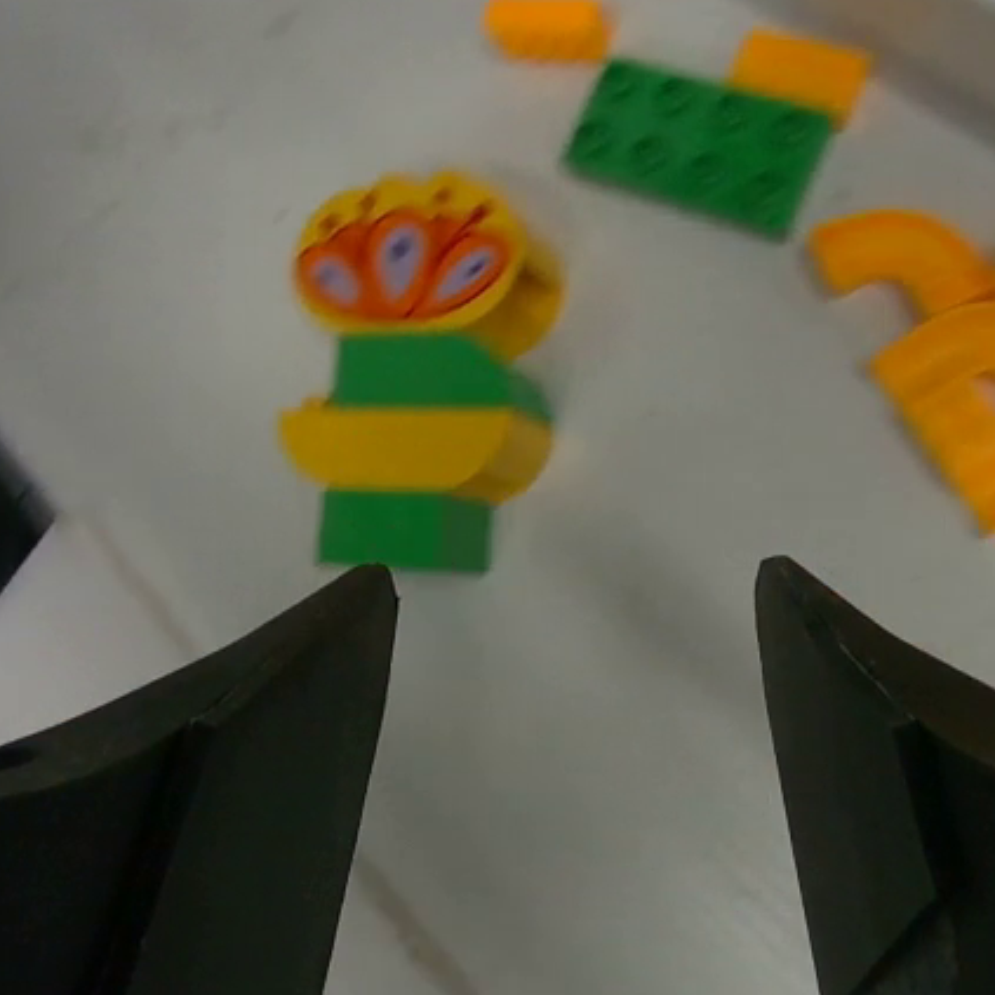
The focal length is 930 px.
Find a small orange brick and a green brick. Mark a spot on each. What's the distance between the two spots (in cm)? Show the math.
Small orange brick: pixel (546, 24), depth ≈ 24.3 cm
Green brick: pixel (697, 144), depth ≈ 23.0 cm
Gap across the image ≈ 5.3 cm
Depth gap = 24.3 − 23.0 = 1.3 cm
Straight-line distance = √(gap across the image² + depth gap²) = √(5.3² + 1.3²) = 5.5 cm
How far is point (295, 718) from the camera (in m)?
0.103
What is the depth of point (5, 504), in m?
0.287
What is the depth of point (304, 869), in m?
0.106
